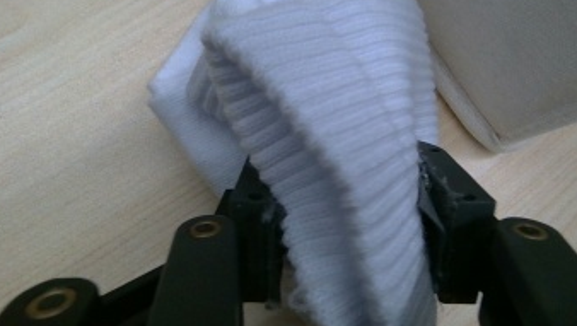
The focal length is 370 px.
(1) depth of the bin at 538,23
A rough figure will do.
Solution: 0.09 m.
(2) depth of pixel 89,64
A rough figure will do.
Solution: 0.12 m.
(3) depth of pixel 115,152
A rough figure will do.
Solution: 0.12 m.
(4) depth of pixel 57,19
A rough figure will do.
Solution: 0.12 m.
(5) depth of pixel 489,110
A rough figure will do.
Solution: 0.12 m.
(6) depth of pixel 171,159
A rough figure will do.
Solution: 0.12 m.
